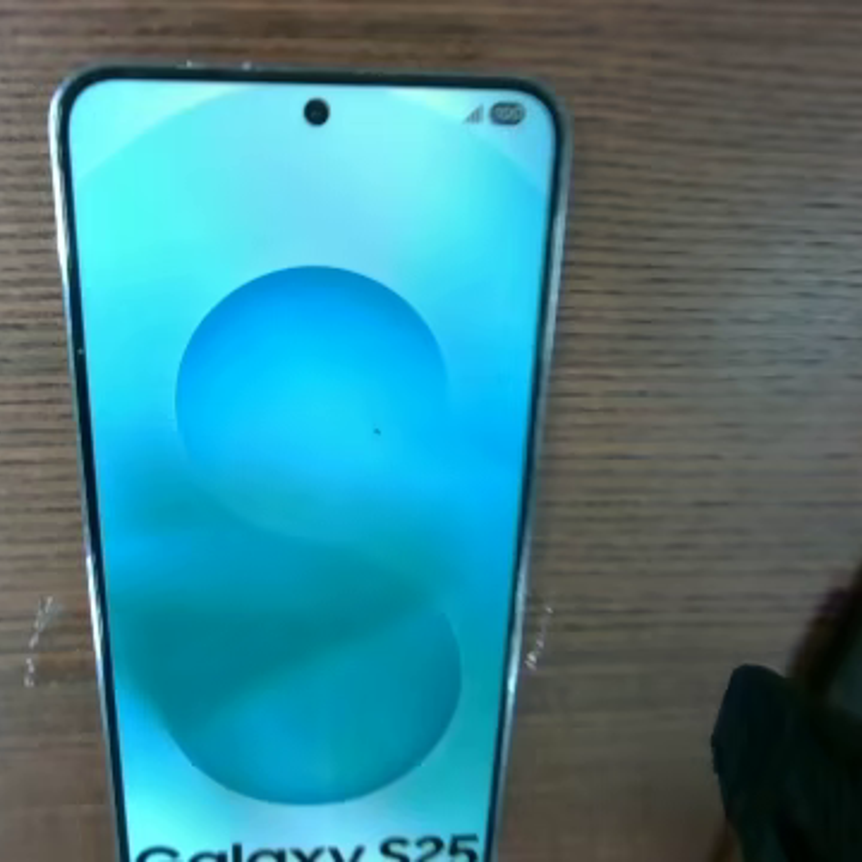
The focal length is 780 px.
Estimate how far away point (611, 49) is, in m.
0.118
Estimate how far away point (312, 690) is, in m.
0.132
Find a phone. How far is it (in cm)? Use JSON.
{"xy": [310, 214], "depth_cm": 11.1}
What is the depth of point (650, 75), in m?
0.119
